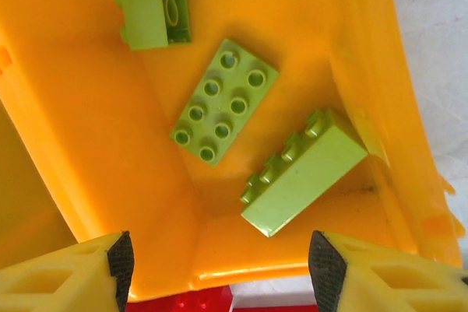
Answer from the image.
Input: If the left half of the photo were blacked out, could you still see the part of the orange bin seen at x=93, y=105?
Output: No
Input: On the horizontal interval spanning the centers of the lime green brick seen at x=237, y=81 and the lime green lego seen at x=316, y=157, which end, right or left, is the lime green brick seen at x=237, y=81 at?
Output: Left
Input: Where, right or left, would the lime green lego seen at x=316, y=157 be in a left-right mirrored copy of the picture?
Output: Left
